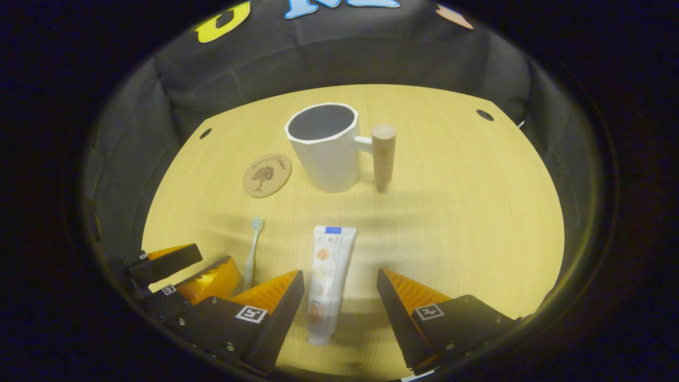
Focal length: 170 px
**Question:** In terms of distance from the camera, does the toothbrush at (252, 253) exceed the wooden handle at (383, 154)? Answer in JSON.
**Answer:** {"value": true}

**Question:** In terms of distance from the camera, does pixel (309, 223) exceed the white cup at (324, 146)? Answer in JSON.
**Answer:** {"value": true}

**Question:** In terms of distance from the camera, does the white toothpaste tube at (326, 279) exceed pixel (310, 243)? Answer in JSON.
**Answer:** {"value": false}

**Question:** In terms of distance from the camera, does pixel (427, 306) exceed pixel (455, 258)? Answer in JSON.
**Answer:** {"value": false}

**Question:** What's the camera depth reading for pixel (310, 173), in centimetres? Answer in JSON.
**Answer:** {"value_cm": 21.0}

